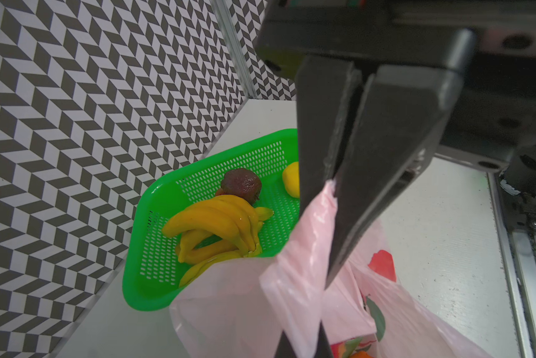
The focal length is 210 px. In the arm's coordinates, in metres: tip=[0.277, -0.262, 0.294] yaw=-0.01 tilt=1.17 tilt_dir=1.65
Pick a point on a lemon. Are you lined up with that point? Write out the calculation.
Lemon: at (291, 179)
Going straight down, the gripper lands at: (338, 356)
Error right in the picture ≈ -0.055 m
Error up in the picture ≈ 0.275 m
Picture right, in the arm's axes = (cos(yaw), sin(yaw)) = (cos(-0.01), sin(-0.01)) = (1.000, -0.010)
Picture up, in the arm's axes = (-sin(yaw), cos(yaw)) = (0.010, 1.000)
Move = error right × picture right + error up × picture up = -0.055 × (1.000, -0.010) + 0.275 × (0.010, 1.000) = (-0.052, 0.276) m
Target = tip + move = (0.277, -0.262) + (-0.052, 0.276) = (0.225, 0.014) m
Length of the move = √((-0.052)² + 0.276²) = 0.281 m
Lined up (within 0.02 m)? 0.281 ≥ 0.02, so no
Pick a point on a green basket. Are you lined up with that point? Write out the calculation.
Green basket: at (139, 277)
Going straight down, the gripper lands at: (338, 356)
Error right in the picture ≈ -0.299 m
Error up in the picture ≈ 0.096 m
Picture right, in the arm's axes = (cos(yaw), sin(yaw)) = (cos(-0.01), sin(-0.01)) = (1.000, -0.010)
Picture up, in the arm's axes = (-sin(yaw), cos(yaw)) = (0.010, 1.000)
Move = error right × picture right + error up × picture up = -0.299 × (1.000, -0.010) + 0.096 × (0.010, 1.000) = (-0.298, 0.099) m
Target = tip + move = (0.277, -0.262) + (-0.298, 0.099) = (-0.021, -0.163) m
Length of the move = √((-0.298)² + 0.099²) = 0.314 m
Lined up (within 0.02 m)? 0.314 ≥ 0.02, so no
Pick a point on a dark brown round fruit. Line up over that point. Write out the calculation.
Dark brown round fruit: at (241, 181)
Going straight down, the gripper lands at: (338, 356)
Error right in the picture ≈ -0.157 m
Error up in the picture ≈ 0.270 m
Picture right, in the arm's axes = (cos(yaw), sin(yaw)) = (cos(-0.01), sin(-0.01)) = (1.000, -0.010)
Picture up, in the arm's axes = (-sin(yaw), cos(yaw)) = (0.010, 1.000)
Move = error right × picture right + error up × picture up = -0.157 × (1.000, -0.010) + 0.270 × (0.010, 1.000) = (-0.154, 0.272) m
Target = tip + move = (0.277, -0.262) + (-0.154, 0.272) = (0.123, 0.010) m
Length of the move = √((-0.154)² + 0.272²) = 0.313 m
Already lined up (within 0.02 m)? 0.313 ≥ 0.02, so no
